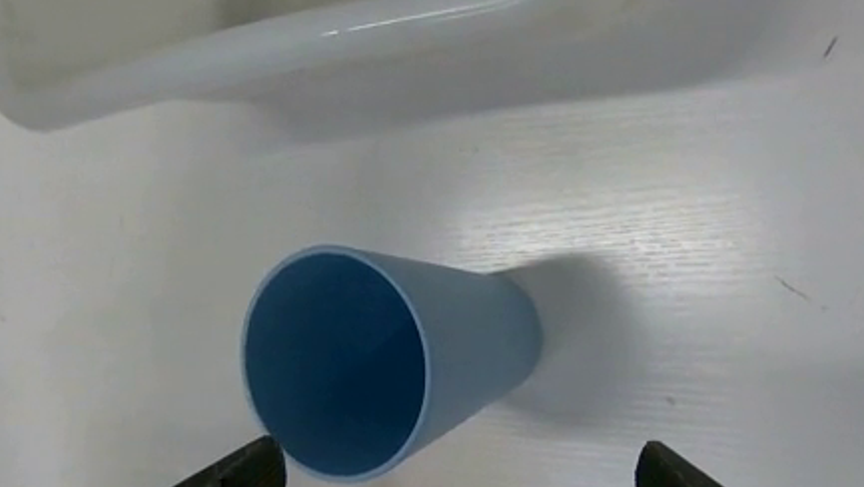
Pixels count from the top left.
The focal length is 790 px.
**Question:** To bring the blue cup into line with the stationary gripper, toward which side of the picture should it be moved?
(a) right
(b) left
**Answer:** a

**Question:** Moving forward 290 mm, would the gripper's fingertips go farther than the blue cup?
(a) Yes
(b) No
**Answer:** a

